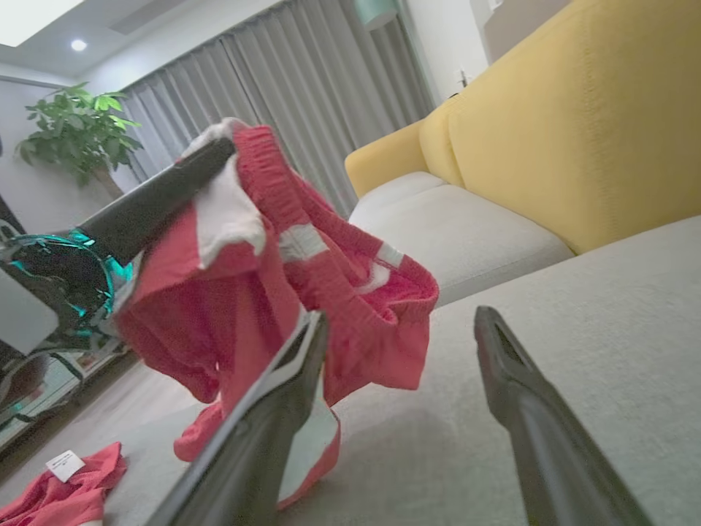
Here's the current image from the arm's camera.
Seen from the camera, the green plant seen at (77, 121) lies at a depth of 299 centimetres.
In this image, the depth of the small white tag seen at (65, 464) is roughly 41 centimetres.
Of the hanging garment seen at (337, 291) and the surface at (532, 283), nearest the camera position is the hanging garment seen at (337, 291).
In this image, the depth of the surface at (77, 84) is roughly 362 centimetres.
